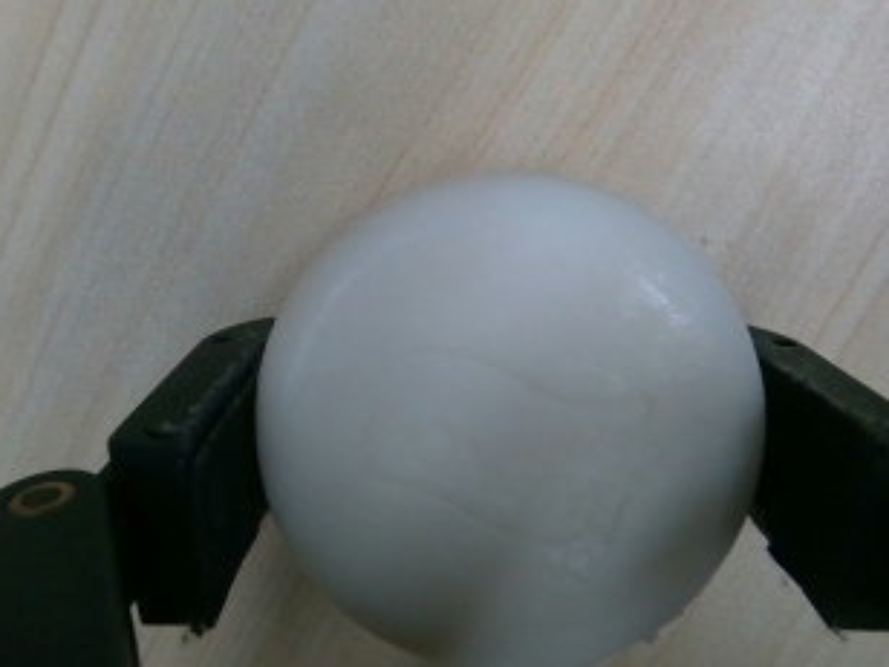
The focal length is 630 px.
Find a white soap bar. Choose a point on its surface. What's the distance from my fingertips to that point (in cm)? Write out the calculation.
Where the fingertips would meet: pixel (492, 362), depth ~ 11.4 cm
White soap bar: pixel (509, 411), depth ~ 7.1 cm
Forward = object depth - fingertip depth = 7.1 - 11.4 = -4.3 cm
Right of the fingertips ~ -0.2 cm
Down from the fingertips ~ 0.3 cm
Distance = sqrt(forward**2 + right**2 + down**2) = sqrt((-4.3)**2 + (-0.2)**2 + 0.3**2) = 4.3 cm
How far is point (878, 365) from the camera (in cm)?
10.9
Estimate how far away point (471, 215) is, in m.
0.074
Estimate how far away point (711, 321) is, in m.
0.073
